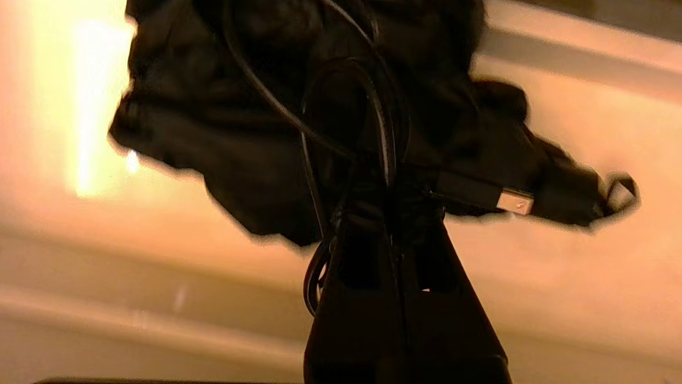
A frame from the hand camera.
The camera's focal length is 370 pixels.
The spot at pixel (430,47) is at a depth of 17.6 cm.
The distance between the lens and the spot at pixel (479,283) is 24.9 cm.
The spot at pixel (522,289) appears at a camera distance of 24.8 cm.
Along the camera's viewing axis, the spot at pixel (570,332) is 25.5 cm out.
